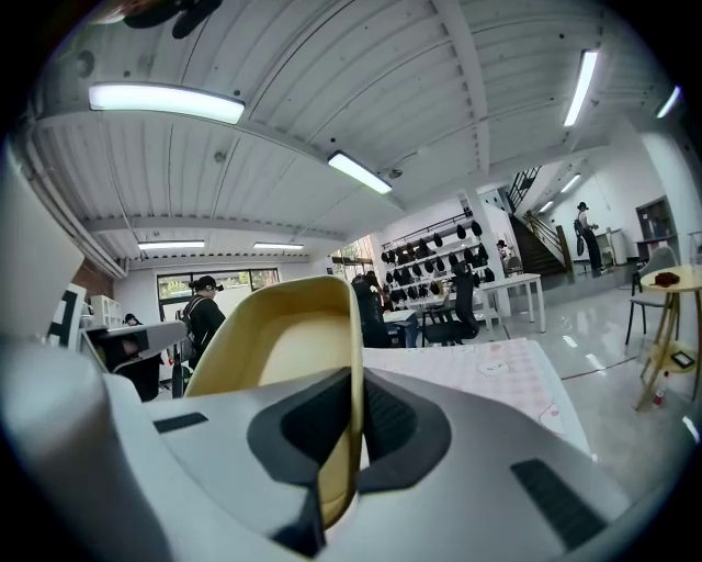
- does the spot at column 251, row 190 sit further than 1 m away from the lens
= yep
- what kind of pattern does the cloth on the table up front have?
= pink and white checks with little cartoon designs
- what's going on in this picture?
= a gripper is holding a yellowish tray-like container over a table in a big white workshop-like room with a few people around.
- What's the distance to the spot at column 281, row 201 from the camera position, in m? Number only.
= 2.70
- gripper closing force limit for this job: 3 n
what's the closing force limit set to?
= 3 n
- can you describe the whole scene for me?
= it's a bright indoor space with a white ribbed ceiling, long strip lights and a shiny pale floor. a gripper up close holds a yellowish container, with a cloth-covered table just beyond it. further back there are people in dark clothes, a rack of dark items on the wall, and a staircase off to the right.
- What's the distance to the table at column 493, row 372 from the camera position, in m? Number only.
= 0.32
